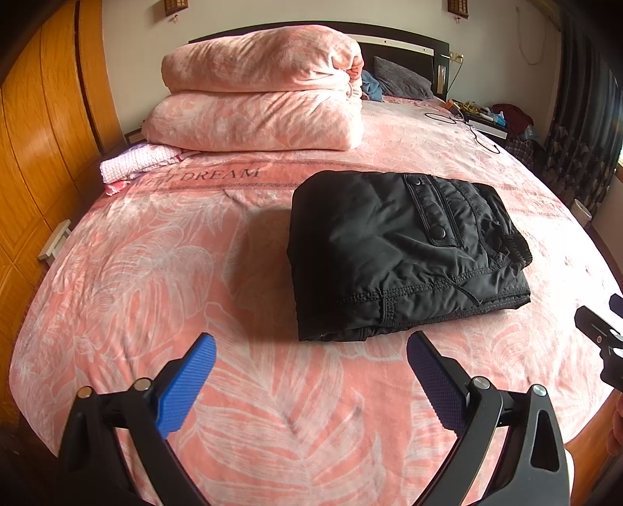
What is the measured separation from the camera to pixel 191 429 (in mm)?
174

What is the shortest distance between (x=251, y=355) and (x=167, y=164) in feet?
2.07

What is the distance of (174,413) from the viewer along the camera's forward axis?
63 mm

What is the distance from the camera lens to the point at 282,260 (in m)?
0.32

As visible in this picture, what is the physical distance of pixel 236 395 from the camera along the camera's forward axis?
20.4 cm

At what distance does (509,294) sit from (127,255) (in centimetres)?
57.9

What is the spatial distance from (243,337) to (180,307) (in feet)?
0.32

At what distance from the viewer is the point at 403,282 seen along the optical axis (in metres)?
0.20

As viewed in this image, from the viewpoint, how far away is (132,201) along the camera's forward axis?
0.45 m

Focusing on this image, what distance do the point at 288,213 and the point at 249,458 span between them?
34.9cm

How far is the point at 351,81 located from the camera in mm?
692

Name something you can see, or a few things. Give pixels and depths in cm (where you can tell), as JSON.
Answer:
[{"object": "pink leaf-print bed", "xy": [164, 273], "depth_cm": 30.6}, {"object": "pink-white cloth", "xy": [132, 164], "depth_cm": 51.5}, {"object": "wooden wardrobe", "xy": [39, 136]}, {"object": "folded pink quilt", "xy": [258, 86], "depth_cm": 47.2}]

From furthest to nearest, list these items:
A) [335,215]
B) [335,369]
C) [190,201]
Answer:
[190,201], [335,215], [335,369]

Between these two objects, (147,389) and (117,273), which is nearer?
(147,389)

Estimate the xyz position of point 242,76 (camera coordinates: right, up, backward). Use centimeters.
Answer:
(-17.2, 47.7, -44.9)

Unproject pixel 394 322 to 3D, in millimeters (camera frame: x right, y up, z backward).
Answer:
(71, -50, -189)

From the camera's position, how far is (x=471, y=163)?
565 millimetres

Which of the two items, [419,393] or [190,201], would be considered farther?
[190,201]
